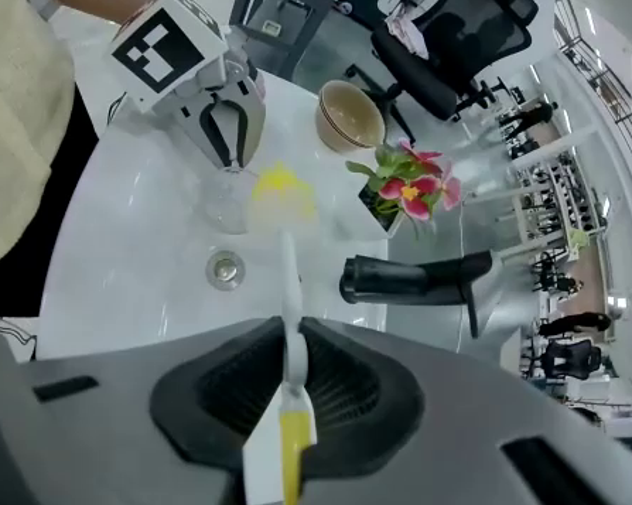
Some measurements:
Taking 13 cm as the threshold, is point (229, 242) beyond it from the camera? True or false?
True
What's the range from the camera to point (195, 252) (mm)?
It's roughly 207 mm from the lens.
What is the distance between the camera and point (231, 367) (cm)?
I'd estimate 6.7 cm.
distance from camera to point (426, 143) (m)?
I'd estimate 1.497 m.
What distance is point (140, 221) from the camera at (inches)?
I'd estimate 7.0 in.
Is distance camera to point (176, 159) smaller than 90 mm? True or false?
False
